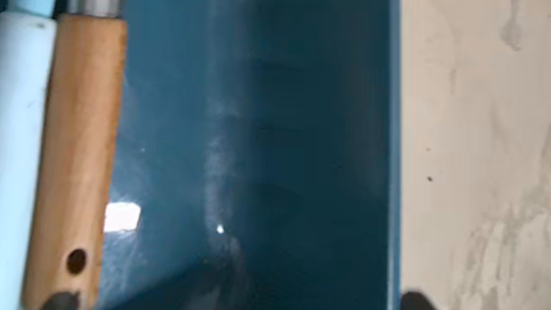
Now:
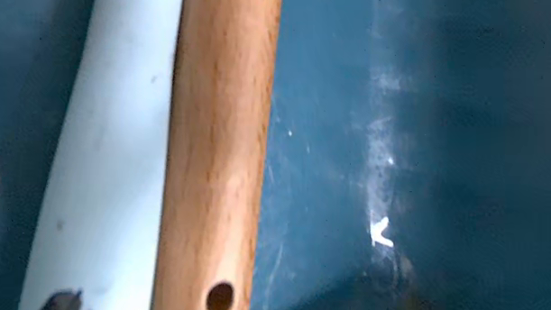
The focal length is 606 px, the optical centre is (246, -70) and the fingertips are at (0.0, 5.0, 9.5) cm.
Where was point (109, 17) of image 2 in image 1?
out of view
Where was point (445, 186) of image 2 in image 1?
[261, 186]
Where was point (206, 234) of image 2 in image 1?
[66, 214]
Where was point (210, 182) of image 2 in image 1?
[70, 176]
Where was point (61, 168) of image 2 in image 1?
out of view
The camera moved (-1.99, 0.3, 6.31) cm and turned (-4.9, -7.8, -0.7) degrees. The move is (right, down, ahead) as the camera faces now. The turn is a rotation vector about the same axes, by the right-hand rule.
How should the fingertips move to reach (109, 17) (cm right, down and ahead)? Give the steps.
Match in image 1: out of view, so can't triangulate
Estimated depth ≈ 12.1 cm
Right of the camera = (x - centre x) · depth / focal length = (109 - 246) · 12.1 / 606 = -2.7 cm
Down from the camera = (y - centre y) · depth / focal length = (17 - (-70)) · 12.1 / 606 = 1.7 cm
Offset = (right, down, depth) - fingertips = (-2.7, 1.7, 12.1) - (0.0, 5.0, 9.5) = (-2.7, -3.3, 2.6) cm
Would closing now pinch that exact spot? no
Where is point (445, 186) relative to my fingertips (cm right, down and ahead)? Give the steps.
Match in image 1: (261, 186)
Lens distortion: small
With the camera's turn undone = (261, 186) rotated by (4.9, 7.8, 0.7) degrees = (340, 130)
Shift in x = 340 - 445 = -105 px
Pixels from centre = 340 - 246 = 94 px
Depth = (focal length · move right - pixels from centre · move ahead) / shift = (606 · (-1.99) - 94 · 6.31) / (-105) = (-1205.94 - 593.14) / (-105) = -1799.08 / (-105) = 17.1 cm
Right of the camera ≈ 5.6 cm
Down from the camera ≈ 6.8 cm
Offset = (right, down, depth) - fingertips = (5.6, 6.8, 17.1) - (0.0, 5.0, 9.5) = (5.6, 1.8, 7.6) cm
Would closing now pinch that exact spot? no
